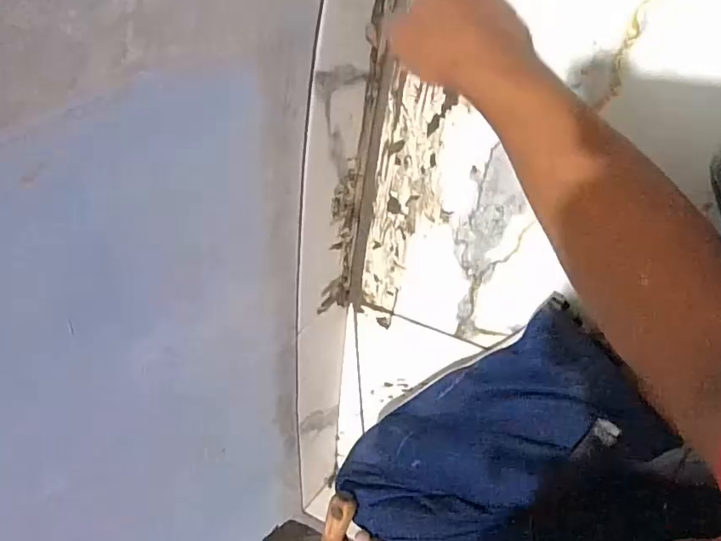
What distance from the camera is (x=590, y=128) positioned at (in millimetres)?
258

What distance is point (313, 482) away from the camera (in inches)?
29.01

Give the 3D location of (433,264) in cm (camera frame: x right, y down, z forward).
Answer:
(7.0, -0.6, 50.9)

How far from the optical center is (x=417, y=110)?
445 mm

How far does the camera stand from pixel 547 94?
268 millimetres

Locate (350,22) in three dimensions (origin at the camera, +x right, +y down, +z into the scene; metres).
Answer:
(-0.015, -0.192, 0.375)

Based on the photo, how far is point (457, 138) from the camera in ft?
1.428

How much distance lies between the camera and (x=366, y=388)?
0.660 meters

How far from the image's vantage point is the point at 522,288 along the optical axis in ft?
1.513

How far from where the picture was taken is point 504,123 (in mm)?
284

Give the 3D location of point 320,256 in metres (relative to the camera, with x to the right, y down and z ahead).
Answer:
(-0.038, -0.014, 0.504)

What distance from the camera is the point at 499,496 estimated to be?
423 millimetres
